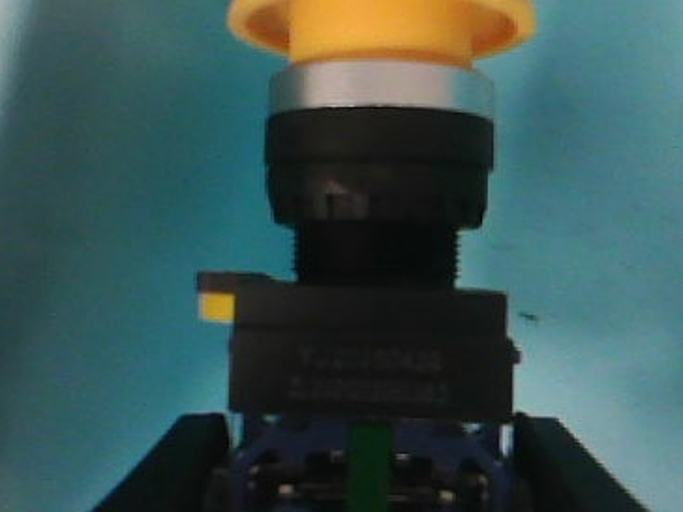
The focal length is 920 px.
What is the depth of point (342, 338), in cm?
10.2
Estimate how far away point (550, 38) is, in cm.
18.9
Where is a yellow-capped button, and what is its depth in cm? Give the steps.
Position in the image: (331, 6)
Edge pixels: (231, 2), (533, 12)
Apparent size = √((533 − 231)² + (12 − 2)²) = 302 px
Physical size ≈ 3.7 cm
Depth = focal length × physical size / apparent size = 920 × 3.7 / 302 = 11.3 cm
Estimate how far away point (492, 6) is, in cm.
11.0
